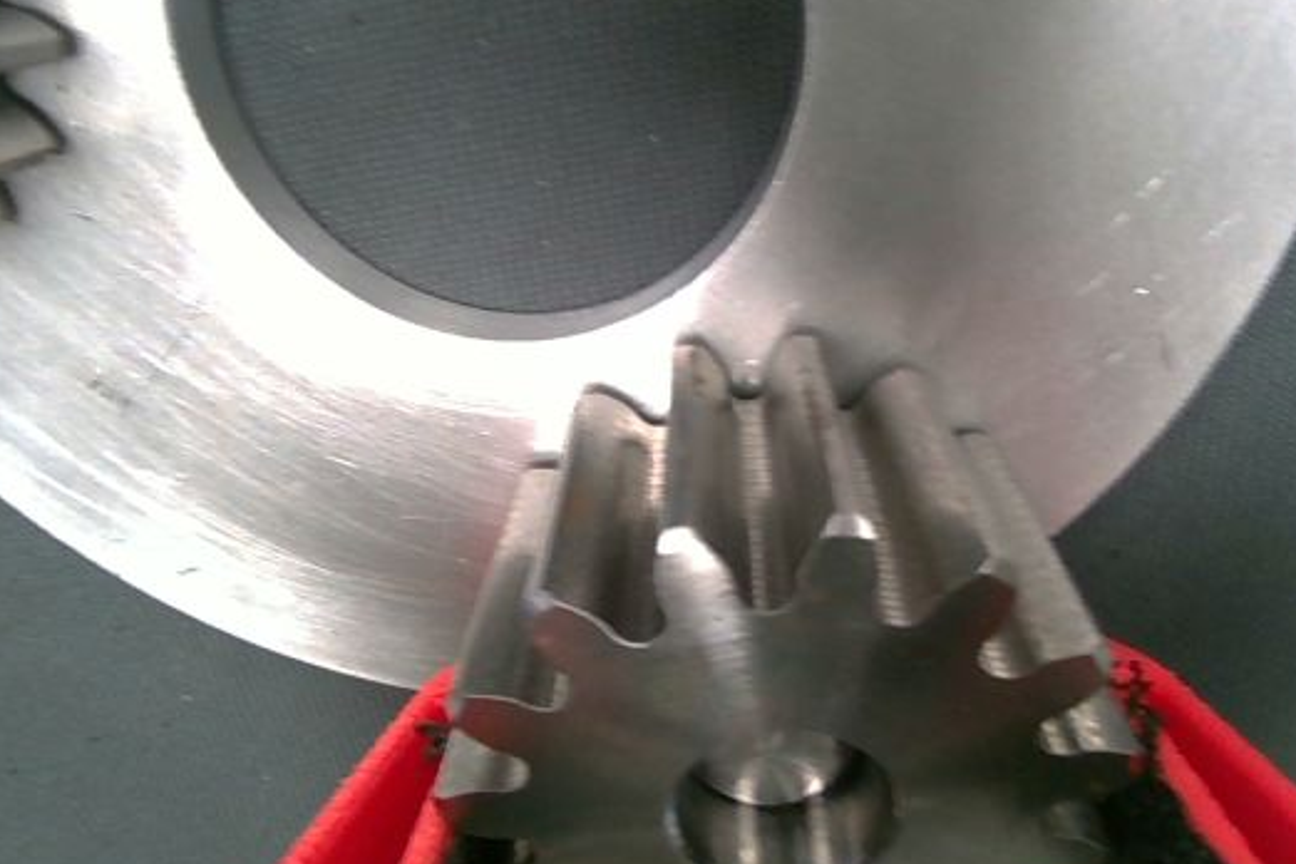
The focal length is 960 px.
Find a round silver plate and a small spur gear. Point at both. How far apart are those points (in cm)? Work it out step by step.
Round silver plate: at (1086, 36), depth ≈ 7.4 cm
Small spur gear: at (783, 711), depth ≈ 6.7 cm
Gap across the image ≈ 5.6 cm
Depth gap = 7.4 - 6.7 = 0.7 cm
Distance = √(gap across the image² + depth gap²) = √(5.6² + 0.7²) = 5.6 cm
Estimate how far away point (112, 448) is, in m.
0.090
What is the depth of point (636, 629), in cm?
6.6
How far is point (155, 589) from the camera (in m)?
0.098
